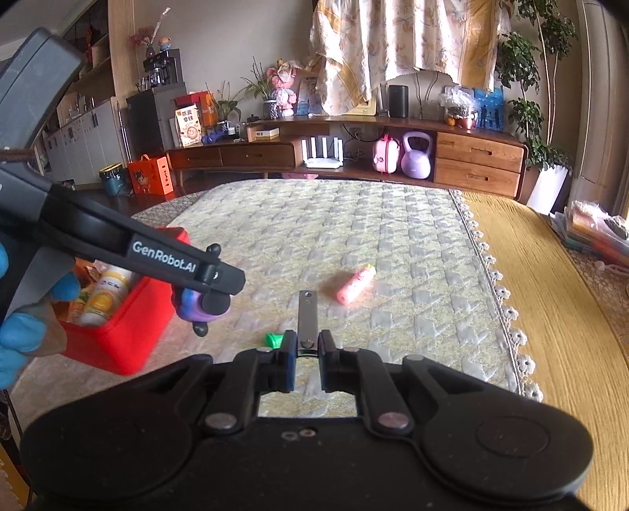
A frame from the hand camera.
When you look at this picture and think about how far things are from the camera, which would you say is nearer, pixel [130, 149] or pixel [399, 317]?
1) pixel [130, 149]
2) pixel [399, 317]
2
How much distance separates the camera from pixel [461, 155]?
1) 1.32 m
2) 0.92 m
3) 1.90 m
1
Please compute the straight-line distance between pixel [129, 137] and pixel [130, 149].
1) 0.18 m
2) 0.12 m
2
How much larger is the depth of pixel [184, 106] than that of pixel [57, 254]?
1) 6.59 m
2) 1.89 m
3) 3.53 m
2
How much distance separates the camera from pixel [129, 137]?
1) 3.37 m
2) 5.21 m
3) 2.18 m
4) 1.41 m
3
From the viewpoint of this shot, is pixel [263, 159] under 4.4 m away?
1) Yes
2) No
1
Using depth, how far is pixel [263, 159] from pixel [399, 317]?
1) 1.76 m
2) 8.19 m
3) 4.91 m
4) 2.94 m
1
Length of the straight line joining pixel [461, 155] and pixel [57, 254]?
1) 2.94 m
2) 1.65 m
2
